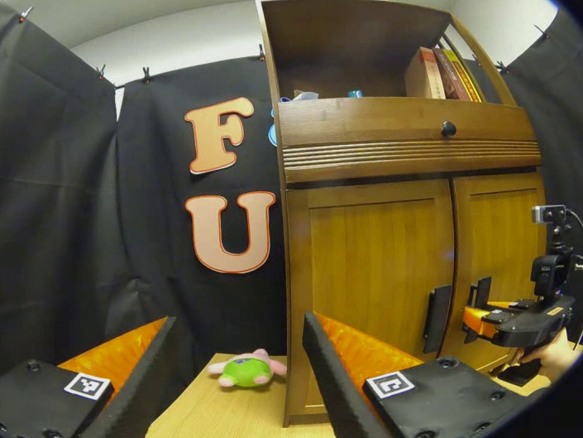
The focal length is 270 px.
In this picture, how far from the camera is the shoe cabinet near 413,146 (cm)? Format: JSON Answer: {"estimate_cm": 38.7}
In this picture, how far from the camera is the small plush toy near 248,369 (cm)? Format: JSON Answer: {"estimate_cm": 64.5}
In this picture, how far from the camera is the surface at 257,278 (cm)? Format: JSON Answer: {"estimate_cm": 91.3}
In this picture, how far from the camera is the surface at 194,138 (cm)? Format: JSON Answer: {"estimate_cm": 92.6}
